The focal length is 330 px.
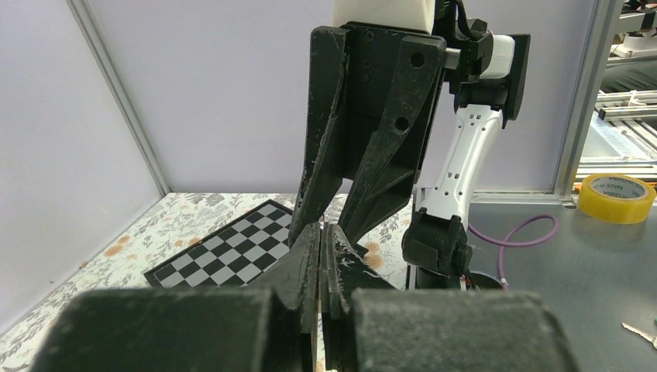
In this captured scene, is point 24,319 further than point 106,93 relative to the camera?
No

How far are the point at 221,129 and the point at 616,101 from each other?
118.2 cm

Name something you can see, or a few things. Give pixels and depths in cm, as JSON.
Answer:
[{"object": "yellow tape roll", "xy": [617, 197], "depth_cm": 61.4}]

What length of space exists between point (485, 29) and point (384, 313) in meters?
0.361

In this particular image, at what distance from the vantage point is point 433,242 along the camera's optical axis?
43.8cm

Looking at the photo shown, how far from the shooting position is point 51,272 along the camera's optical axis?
2.325 feet

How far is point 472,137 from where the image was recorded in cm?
47.9

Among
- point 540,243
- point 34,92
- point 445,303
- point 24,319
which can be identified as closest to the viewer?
point 445,303

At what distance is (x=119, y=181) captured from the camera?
33.99 inches

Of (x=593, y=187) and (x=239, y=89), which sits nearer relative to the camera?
(x=593, y=187)

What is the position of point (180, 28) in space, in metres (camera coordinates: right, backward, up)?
(-0.334, -0.736, 0.360)

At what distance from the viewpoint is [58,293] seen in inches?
26.73

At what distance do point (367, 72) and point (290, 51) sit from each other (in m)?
0.573

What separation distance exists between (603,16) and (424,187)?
0.434 meters

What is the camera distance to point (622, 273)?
1.674 feet

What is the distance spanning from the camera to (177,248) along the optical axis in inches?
29.39

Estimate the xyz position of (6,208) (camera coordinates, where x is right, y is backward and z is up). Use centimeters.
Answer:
(-62.1, -63.3, -3.7)

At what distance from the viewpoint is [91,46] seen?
78.4 centimetres
